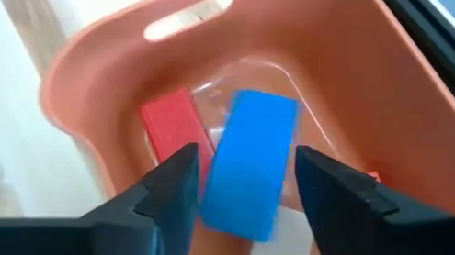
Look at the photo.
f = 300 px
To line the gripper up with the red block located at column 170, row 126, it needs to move 3.8 cm left.
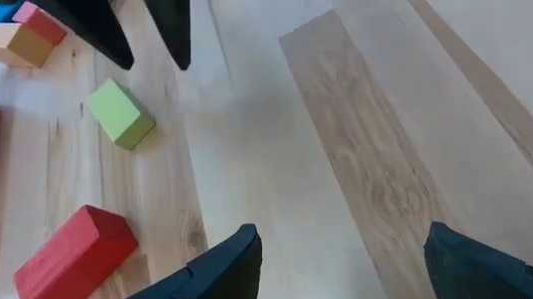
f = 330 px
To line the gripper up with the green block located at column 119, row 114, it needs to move 15.7 cm left.
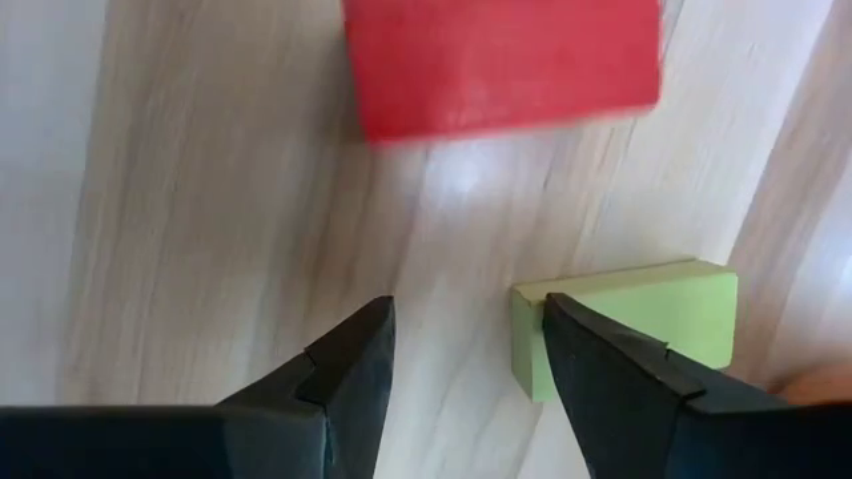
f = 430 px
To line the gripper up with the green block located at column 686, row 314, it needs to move 5.3 cm right.
